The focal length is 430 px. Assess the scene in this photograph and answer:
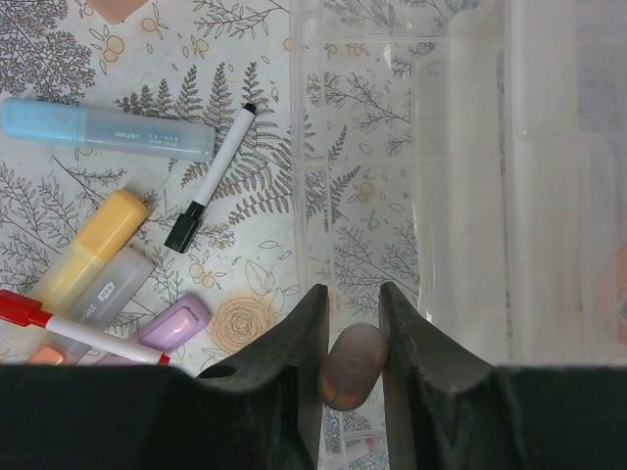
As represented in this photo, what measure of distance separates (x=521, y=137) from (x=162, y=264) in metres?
0.23

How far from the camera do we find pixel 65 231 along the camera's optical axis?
282 millimetres

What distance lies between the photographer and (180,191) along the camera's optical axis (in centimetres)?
28.3

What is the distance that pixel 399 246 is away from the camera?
0.29 meters

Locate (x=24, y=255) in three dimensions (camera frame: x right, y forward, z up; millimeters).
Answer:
(-179, 282, -13)

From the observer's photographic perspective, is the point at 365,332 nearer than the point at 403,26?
Yes

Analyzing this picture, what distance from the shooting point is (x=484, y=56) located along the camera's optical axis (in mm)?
284

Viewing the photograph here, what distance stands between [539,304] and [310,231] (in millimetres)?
165

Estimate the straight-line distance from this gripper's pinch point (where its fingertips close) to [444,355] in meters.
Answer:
0.07

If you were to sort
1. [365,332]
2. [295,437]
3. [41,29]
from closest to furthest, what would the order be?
[295,437] < [365,332] < [41,29]

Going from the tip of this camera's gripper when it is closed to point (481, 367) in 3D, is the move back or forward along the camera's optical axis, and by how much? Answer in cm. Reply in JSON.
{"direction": "back", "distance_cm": 7.5}

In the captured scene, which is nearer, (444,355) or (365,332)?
(444,355)

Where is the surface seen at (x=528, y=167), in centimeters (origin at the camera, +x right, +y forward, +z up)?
(7.8, 14.7, 2.4)

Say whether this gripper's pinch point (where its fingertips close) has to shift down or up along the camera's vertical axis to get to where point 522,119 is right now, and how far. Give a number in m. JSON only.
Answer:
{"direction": "up", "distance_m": 0.062}

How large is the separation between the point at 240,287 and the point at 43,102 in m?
0.16

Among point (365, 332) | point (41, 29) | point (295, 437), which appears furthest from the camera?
point (41, 29)

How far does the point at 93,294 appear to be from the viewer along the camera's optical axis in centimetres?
27.1

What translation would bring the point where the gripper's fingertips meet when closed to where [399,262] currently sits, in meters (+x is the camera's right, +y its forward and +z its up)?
(0.046, 0.143, 0.001)

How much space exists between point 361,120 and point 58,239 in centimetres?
20.8

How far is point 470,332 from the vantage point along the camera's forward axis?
0.30 metres

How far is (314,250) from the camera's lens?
289 millimetres

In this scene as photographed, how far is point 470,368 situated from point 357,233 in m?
0.22

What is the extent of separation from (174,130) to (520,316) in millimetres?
220

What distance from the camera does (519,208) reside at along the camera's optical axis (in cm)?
14.9

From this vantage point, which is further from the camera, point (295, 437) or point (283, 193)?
point (283, 193)

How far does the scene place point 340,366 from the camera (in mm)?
114

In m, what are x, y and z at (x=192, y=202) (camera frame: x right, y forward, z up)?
(-0.075, 0.276, 0.021)
